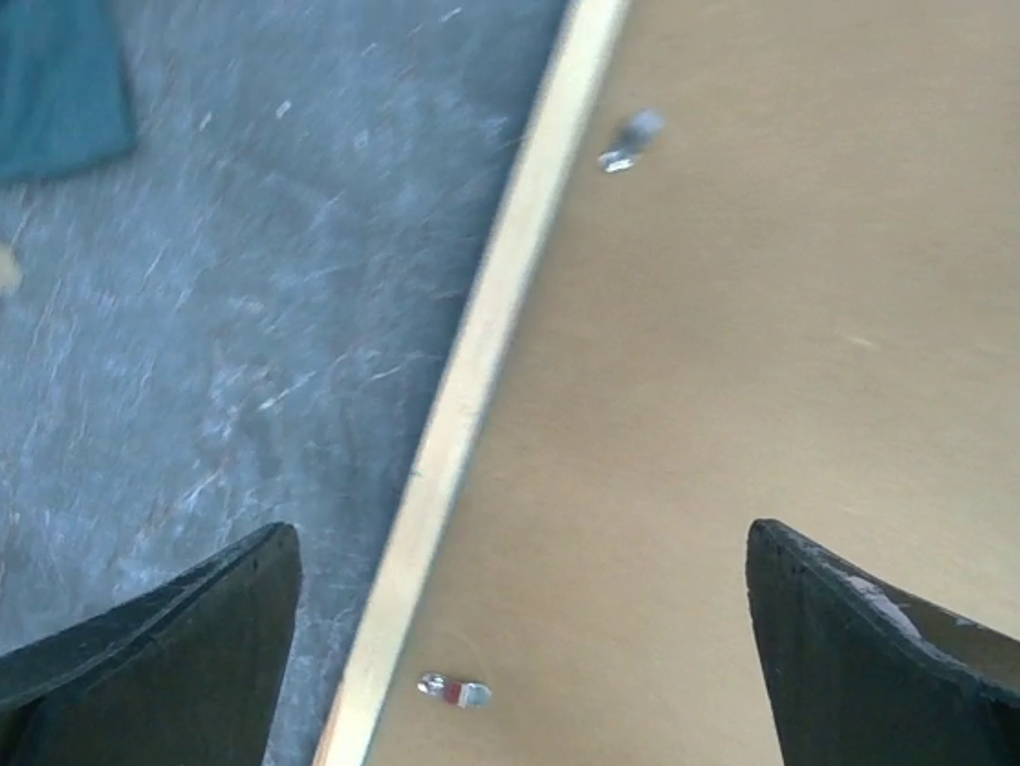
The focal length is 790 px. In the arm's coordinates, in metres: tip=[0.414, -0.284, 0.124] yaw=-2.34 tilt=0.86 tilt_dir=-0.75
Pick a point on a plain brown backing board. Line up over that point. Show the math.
Plain brown backing board: at (909, 319)
Going straight down, the gripper lands at: (534, 491)
Error right in the picture ≈ 0.121 m
Error up in the picture ≈ 0.053 m
Picture right, in the arm's axes = (cos(yaw), sin(yaw)) = (cos(-2.34), sin(-2.34)) = (-0.696, -0.718)
Picture up, in the arm's axes = (-sin(yaw), cos(yaw)) = (0.718, -0.696)
Move = error right · picture right + error up · picture up = 0.121 · (-0.696, -0.718) + 0.053 · (0.718, -0.696) = (-0.046, -0.124) m
New position = tip + move = (0.414, -0.284) + (-0.046, -0.124) = (0.368, -0.408) m
Length of the move = √((-0.046)² + (-0.124)²) = 0.132 m
Lined up already (within 0.02 m)? 0.132 ≥ 0.02, so no
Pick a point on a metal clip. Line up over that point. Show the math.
Metal clip: at (467, 695)
Going straight down, the gripper lands at: (534, 491)
Error right in the picture ≈ -0.022 m
Error up in the picture ≈ -0.066 m
Picture right, in the arm's axes = (cos(yaw), sin(yaw)) = (cos(-2.34), sin(-2.34)) = (-0.696, -0.718)
Picture up, in the arm's axes = (-sin(yaw), cos(yaw)) = (0.718, -0.696)
Move = error right · picture right + error up · picture up = -0.022 · (-0.696, -0.718) + (-0.066) · (0.718, -0.696) = (-0.032, 0.062) m
New position = tip + move = (0.414, -0.284) + (-0.032, 0.062) = (0.382, -0.222) m
Length of the move = √((-0.032)² + 0.062²) = 0.070 m
Lined up already (within 0.02 m)? 0.070 ≥ 0.02, so no
